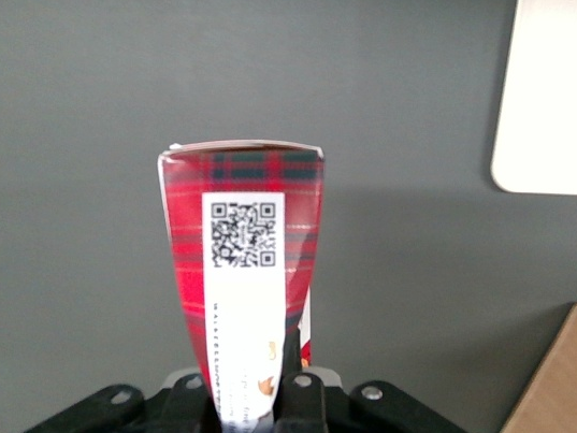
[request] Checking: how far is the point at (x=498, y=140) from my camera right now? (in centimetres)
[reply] 52.3 centimeters
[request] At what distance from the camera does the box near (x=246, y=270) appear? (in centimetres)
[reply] 9.6 centimeters
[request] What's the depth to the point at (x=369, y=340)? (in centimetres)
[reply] 60.3 centimeters
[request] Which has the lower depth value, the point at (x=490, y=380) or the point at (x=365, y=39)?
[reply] The point at (x=365, y=39)
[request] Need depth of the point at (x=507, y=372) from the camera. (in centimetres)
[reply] 61.0 centimeters
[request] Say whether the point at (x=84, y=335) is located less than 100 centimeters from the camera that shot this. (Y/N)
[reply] Y
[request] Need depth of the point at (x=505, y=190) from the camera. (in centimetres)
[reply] 53.9 centimeters
